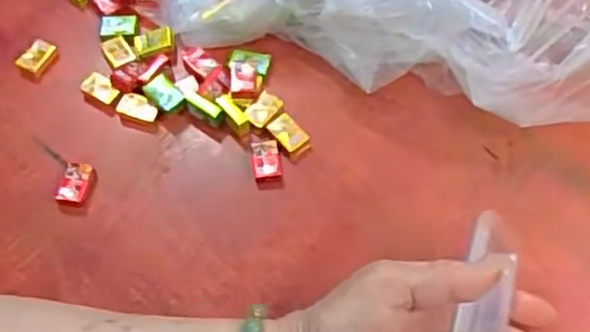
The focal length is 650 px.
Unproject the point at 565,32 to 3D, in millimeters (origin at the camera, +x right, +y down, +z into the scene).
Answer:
(156, -77, 370)

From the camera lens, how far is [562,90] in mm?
380

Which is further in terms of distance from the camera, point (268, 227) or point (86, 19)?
point (86, 19)

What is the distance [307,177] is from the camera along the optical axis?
402mm

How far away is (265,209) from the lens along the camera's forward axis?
39.4cm

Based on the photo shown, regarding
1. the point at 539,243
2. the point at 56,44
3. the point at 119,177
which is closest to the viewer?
the point at 539,243

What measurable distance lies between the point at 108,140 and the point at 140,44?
7.4 centimetres

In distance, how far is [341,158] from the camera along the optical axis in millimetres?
406

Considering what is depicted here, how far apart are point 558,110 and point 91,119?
0.964 ft

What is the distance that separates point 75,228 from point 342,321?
18.4 centimetres

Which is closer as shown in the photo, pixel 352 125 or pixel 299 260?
pixel 299 260

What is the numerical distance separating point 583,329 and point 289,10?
0.256 metres

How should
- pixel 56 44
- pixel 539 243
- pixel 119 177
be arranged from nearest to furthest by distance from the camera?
pixel 539 243
pixel 119 177
pixel 56 44

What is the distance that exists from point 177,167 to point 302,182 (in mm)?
80

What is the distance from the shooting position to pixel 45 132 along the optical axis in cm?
42.1

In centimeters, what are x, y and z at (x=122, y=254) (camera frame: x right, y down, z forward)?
(-10.1, 5.2, 38.2)

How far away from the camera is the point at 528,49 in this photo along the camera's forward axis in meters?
0.372

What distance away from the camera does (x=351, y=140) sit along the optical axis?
0.413m

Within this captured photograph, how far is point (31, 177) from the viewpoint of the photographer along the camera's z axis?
0.408m

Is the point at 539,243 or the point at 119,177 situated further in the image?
the point at 119,177

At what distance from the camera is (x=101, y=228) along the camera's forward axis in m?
0.387

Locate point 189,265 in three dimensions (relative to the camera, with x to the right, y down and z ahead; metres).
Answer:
(-0.061, 0.058, 0.380)

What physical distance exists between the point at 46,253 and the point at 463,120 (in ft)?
0.888
